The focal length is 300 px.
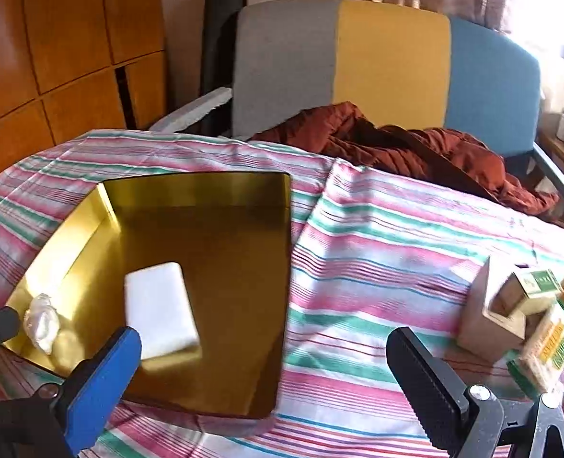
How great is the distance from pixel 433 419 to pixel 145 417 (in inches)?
8.15

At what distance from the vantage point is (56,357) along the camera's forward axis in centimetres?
20.8

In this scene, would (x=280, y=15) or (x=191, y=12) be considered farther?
(x=191, y=12)

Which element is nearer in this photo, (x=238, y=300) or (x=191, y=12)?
(x=238, y=300)

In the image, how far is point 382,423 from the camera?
0.18m

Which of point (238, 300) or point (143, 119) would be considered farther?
point (143, 119)

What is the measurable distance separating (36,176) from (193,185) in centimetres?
51.4

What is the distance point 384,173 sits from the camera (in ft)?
1.57

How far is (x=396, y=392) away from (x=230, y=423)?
134 millimetres

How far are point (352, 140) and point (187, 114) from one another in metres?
0.49

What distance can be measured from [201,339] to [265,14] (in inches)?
42.51

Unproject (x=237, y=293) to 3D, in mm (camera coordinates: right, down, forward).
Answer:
(-43, 63, 281)

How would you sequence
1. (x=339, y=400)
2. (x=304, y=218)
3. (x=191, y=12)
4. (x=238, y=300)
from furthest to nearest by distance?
(x=191, y=12) > (x=304, y=218) > (x=238, y=300) > (x=339, y=400)

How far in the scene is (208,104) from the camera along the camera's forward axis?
0.90 metres

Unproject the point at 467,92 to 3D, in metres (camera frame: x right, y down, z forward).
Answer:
(0.611, -0.449, 0.750)

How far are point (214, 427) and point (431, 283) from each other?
0.832ft

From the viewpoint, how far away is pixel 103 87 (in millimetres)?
942

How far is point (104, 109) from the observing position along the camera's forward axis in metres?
0.99

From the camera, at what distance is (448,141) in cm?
54.1

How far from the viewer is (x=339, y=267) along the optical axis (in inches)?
12.22

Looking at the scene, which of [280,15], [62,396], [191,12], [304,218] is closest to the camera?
[62,396]

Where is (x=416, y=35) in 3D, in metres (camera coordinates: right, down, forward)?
(0.445, -0.631, 0.736)

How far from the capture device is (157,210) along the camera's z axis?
15.29 inches
